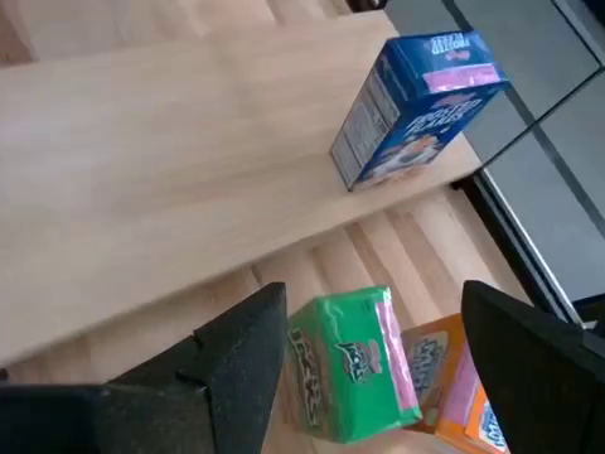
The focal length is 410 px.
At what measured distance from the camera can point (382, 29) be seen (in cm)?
40.7

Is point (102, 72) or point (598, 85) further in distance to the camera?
point (598, 85)

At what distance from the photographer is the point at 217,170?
0.31 m

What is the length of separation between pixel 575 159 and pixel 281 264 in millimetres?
1796

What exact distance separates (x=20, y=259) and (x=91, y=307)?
52 millimetres

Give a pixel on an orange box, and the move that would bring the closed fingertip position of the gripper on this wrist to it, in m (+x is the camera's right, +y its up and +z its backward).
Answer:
(435, 377), offset (0.055, -0.066, -0.118)

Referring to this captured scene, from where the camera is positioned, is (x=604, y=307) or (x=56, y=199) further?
(x=604, y=307)

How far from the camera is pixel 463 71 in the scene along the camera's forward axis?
23.0 centimetres

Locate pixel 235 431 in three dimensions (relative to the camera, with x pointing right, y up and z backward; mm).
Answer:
(-11, -35, -70)

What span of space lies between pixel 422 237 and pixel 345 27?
0.716 feet

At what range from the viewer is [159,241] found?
0.28 metres

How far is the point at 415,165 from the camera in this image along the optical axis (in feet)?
1.05

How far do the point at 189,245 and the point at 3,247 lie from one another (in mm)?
107

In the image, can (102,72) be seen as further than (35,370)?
Yes

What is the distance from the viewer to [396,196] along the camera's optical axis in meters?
0.34

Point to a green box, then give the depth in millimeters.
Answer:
(352, 366), 198 millimeters

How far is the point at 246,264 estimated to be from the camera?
29.7cm

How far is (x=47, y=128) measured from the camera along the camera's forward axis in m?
0.30

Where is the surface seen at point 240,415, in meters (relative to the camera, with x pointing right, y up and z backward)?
(-0.011, -0.033, -0.072)
